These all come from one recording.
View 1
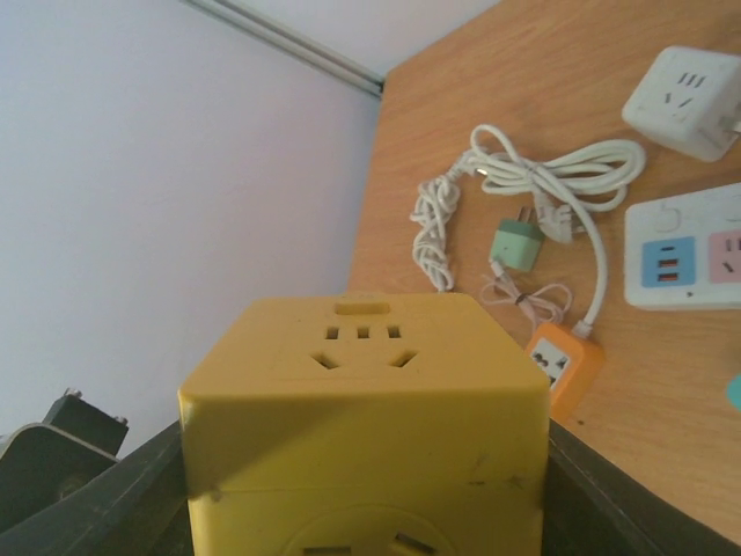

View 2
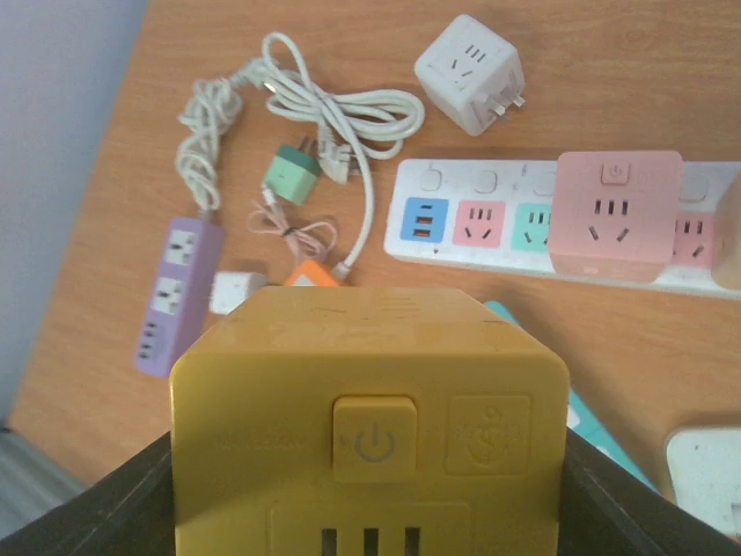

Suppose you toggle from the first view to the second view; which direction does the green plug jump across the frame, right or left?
left

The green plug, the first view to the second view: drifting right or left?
left

